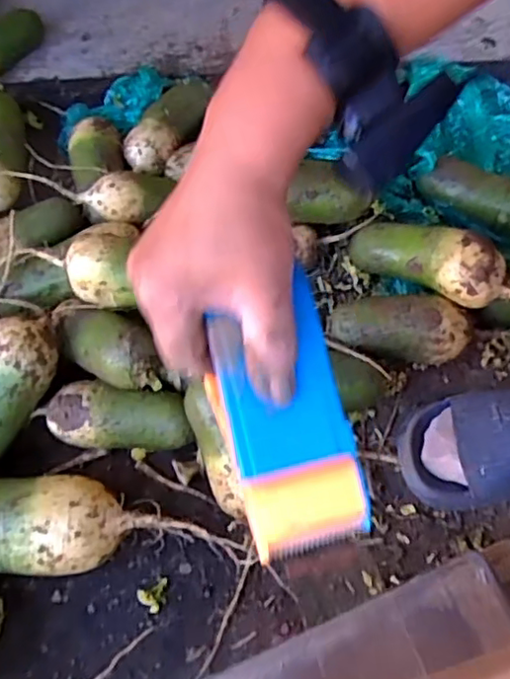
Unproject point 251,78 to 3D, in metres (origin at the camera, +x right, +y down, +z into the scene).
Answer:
(-0.002, -0.122, 0.280)

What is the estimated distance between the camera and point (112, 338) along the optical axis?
552 mm

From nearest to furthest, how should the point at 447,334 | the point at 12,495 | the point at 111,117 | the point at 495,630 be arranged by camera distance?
1. the point at 495,630
2. the point at 12,495
3. the point at 447,334
4. the point at 111,117

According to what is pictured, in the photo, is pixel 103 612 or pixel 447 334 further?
pixel 447 334

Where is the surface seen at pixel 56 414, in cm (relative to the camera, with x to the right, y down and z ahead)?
(-18.1, 6.8, 56.4)

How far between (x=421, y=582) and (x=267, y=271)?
0.298m

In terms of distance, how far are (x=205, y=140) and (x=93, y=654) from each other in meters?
0.442

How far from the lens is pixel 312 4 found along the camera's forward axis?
10.40 inches

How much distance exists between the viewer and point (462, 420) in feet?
1.963

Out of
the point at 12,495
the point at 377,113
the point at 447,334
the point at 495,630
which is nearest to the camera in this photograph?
the point at 377,113

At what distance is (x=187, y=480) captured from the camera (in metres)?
0.589

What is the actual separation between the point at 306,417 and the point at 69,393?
1.052 ft

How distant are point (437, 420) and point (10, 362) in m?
0.408

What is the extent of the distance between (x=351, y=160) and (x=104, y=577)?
0.430 m

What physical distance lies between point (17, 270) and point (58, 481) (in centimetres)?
22.4

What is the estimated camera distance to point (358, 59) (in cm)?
27.3

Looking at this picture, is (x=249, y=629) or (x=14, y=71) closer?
(x=249, y=629)

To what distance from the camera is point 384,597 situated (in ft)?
1.518

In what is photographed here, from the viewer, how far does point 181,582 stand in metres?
0.557

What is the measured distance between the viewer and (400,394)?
2.126 feet

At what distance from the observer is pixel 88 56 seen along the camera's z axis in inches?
33.34

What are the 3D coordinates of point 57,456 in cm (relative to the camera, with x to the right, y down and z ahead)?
(-19.1, 11.3, 59.8)
